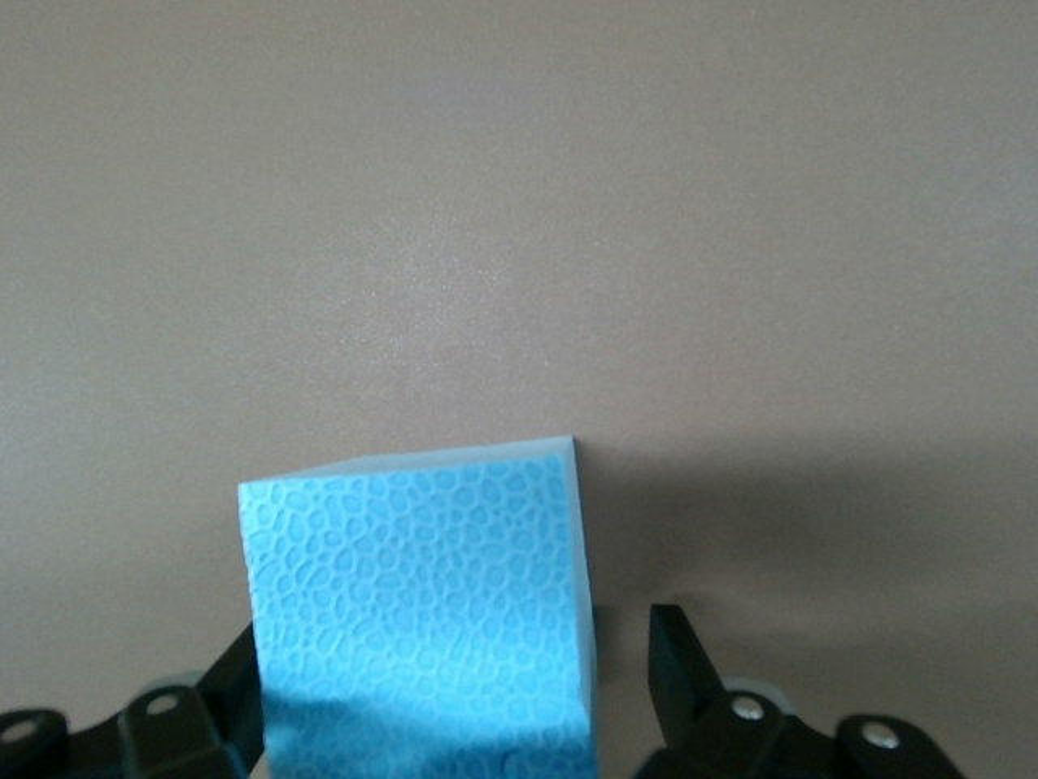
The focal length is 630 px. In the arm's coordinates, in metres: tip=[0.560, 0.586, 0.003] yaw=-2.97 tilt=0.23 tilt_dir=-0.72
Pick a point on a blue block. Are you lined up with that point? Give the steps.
Blue block: pixel (419, 591)
Spot straight below the gripper: (481, 620)
Gap right in the picture ≈ 0.001 m
Gap up in the picture ≈ 0.022 m
Picture right, in the arm's axes = (cos(yaw), sin(yaw)) = (cos(-2.97), sin(-2.97)) = (-0.985, -0.171)
Picture up, in the arm's axes = (-sin(yaw), cos(yaw)) = (0.171, -0.985)
Move = gap right × picture right + gap up × picture up = 0.001 × (-0.985, -0.171) + 0.022 × (0.171, -0.985) = (0.003, -0.022) m
New position = tip + move = (0.560, 0.586) + (0.003, -0.022) = (0.563, 0.564) m
Length of the move = √(0.003² + (-0.022)²) = 0.022 m
Lined up (within 0.02 m)? 0.022 ≥ 0.02, so no
